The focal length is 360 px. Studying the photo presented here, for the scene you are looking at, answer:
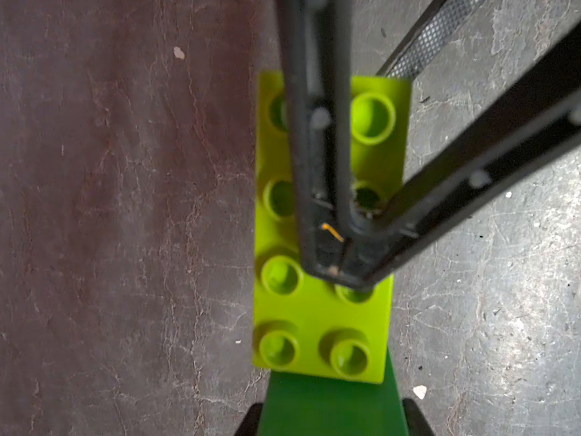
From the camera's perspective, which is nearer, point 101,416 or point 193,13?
point 193,13

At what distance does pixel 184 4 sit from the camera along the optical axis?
0.694 ft

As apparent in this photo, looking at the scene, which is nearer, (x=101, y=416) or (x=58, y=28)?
(x=58, y=28)

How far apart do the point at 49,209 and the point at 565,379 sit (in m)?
0.34

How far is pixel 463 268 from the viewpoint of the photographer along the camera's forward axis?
0.20 metres

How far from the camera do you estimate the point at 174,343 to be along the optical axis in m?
0.26

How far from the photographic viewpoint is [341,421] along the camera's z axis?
0.251 feet

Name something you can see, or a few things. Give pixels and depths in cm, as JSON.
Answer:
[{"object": "dark green brick", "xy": [334, 420], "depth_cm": 7.7}, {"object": "lime brick", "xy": [323, 307], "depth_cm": 8.1}]

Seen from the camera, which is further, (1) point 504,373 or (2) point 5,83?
(2) point 5,83

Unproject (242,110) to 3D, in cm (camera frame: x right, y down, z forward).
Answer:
(-2.6, -5.9, 21.5)

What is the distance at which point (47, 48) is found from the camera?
237mm

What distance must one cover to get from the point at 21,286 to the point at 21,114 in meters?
0.11

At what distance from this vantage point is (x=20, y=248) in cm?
27.3

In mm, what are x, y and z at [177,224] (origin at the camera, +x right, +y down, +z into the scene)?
(-69, 3, 240)

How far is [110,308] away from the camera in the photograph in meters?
0.27

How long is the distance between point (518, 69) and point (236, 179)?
0.17 m

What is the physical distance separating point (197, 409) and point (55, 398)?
112 millimetres

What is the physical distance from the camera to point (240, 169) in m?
0.22
